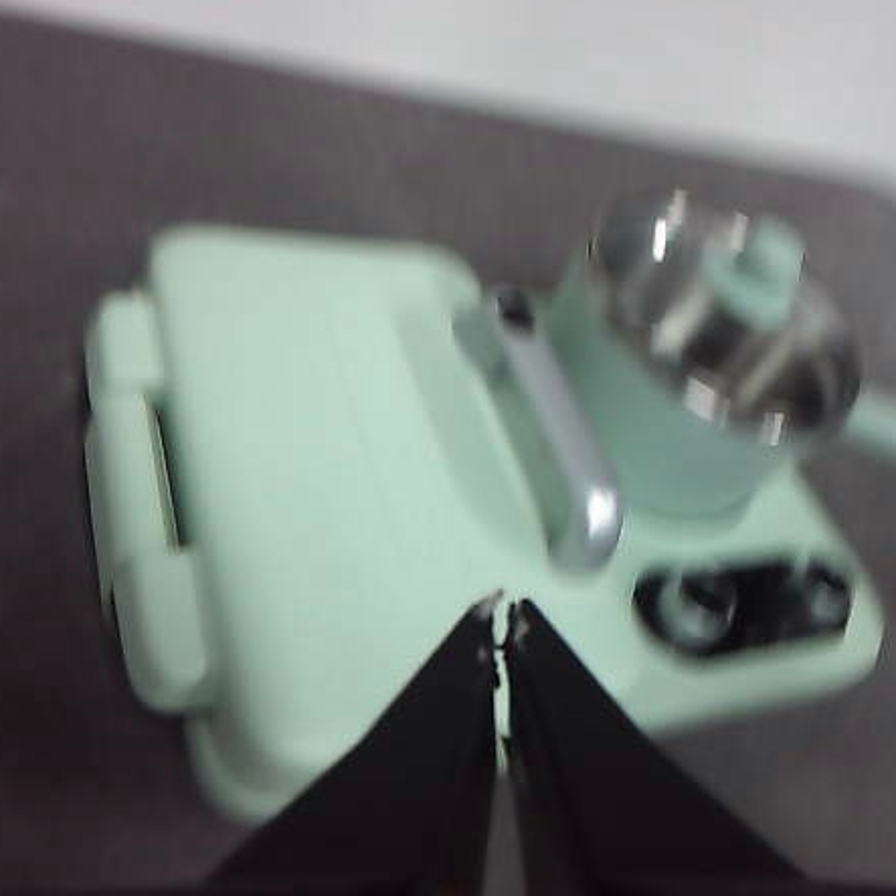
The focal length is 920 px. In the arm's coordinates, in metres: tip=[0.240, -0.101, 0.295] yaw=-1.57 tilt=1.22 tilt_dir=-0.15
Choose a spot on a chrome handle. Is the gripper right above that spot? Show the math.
Chrome handle: at (571, 476)
Going straight down, the gripper lands: below the picture
Error right in the picture ≈ 0.083 m
Error up in the picture ≈ 0.183 m
Picture right, in the arm's axes = (cos(yaw), sin(yaw)) = (cos(-1.57), sin(-1.57)) = (0.001, -1.000)
Picture up, in the arm's axes = (-sin(yaw), cos(yaw)) = (1.000, 0.001)
Move = error right × picture right + error up × picture up = 0.083 × (0.001, -1.000) + 0.183 × (1.000, 0.001) = (0.183, -0.083) m
Target = tip + move = (0.240, -0.101) + (0.183, -0.083) = (0.423, -0.184) m
Distance to move = √(0.183² + (-0.083)²) = 0.201 m
Lined up (within 0.02 m)? 0.201 ≥ 0.02, so no
